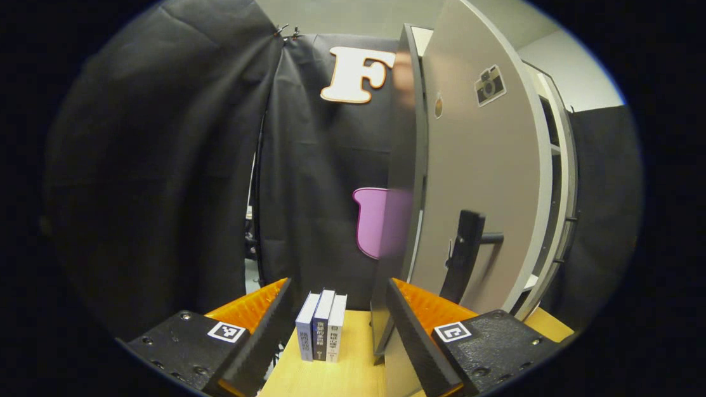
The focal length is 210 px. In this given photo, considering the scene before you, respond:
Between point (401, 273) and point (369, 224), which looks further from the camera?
point (369, 224)

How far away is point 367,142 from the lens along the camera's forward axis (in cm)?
66.1

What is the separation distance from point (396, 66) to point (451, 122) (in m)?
0.404

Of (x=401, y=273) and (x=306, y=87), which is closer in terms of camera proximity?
(x=401, y=273)

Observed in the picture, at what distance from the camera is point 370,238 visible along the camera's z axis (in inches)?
27.43

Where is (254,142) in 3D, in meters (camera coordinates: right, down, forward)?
(-0.314, -0.205, 0.574)

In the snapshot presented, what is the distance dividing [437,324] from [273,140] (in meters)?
0.683

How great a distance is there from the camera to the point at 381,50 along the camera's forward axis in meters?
0.613

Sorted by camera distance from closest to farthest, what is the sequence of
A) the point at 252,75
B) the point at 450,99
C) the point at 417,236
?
the point at 450,99 → the point at 417,236 → the point at 252,75

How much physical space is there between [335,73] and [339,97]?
129 millimetres

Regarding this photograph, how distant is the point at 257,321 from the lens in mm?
79

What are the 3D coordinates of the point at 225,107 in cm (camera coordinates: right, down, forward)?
(-34.8, -28.5, 42.5)

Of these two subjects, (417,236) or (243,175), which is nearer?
(417,236)

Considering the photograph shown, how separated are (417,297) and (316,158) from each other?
619mm

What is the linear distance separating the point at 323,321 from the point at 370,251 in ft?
1.152

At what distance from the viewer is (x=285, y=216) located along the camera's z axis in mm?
655

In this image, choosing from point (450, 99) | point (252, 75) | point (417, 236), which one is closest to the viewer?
point (450, 99)

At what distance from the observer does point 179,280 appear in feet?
1.171

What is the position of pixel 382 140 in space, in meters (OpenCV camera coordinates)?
(0.104, -0.223, 0.660)

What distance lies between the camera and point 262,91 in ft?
1.793

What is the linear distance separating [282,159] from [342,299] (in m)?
0.536

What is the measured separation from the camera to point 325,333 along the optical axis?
406 millimetres

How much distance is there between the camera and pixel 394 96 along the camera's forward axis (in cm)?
54.0
